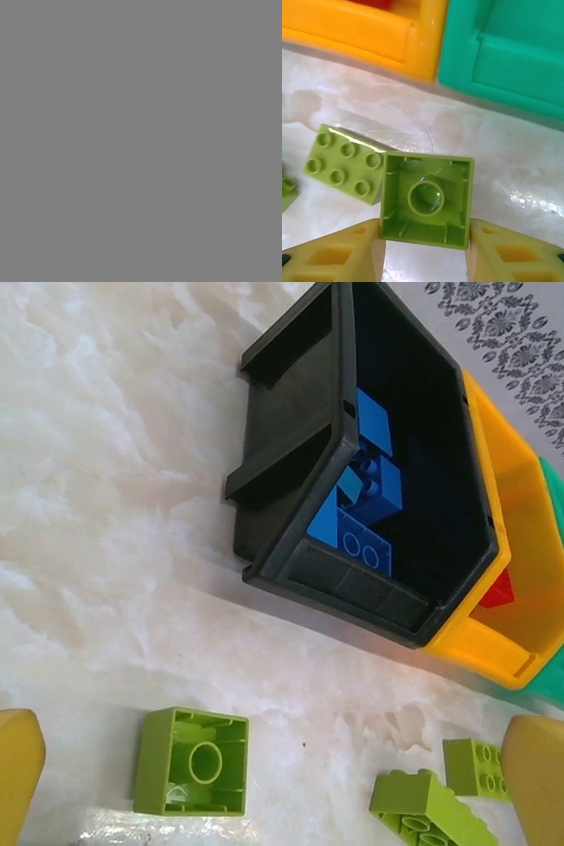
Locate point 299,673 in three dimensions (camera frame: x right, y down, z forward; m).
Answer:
(0.008, 0.053, 0.224)

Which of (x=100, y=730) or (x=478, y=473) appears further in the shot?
(x=478, y=473)

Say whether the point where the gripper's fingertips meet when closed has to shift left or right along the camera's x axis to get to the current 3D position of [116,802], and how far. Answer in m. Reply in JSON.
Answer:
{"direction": "left", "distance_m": 0.052}

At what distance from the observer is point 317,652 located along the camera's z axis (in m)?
0.238

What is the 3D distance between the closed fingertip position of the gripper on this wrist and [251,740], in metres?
0.107

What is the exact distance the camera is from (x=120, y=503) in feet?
0.612

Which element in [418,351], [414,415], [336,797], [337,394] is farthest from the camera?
[414,415]

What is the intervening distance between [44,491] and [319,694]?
0.502 ft

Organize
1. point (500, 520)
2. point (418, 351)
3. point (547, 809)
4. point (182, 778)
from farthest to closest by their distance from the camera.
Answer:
1. point (418, 351)
2. point (500, 520)
3. point (182, 778)
4. point (547, 809)

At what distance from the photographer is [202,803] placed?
0.157 metres

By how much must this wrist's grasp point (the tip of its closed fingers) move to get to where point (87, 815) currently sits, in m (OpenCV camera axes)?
(-0.059, 0.044, 0.047)

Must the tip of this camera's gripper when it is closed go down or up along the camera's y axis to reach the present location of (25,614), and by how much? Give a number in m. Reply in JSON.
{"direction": "up", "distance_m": 0.018}

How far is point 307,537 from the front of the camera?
0.614 feet

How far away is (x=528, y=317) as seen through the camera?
1.637 feet

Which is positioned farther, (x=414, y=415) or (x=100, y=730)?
(x=414, y=415)

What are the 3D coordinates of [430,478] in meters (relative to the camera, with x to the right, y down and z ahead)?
(0.088, -0.050, 0.277)

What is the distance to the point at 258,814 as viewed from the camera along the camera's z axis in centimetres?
18.3

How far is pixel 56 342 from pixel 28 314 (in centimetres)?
1.5

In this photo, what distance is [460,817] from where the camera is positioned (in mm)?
221

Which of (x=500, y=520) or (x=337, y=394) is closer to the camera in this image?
(x=337, y=394)

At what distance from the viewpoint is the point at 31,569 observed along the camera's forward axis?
0.154m

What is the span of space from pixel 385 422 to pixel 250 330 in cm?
10.4

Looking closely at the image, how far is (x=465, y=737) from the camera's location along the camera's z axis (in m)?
0.310

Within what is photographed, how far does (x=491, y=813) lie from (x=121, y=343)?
352 mm

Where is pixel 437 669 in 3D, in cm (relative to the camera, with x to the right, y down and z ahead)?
(10.5, 7.2, 31.3)

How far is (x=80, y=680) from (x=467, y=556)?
0.625 feet

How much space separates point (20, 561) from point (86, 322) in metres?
0.120
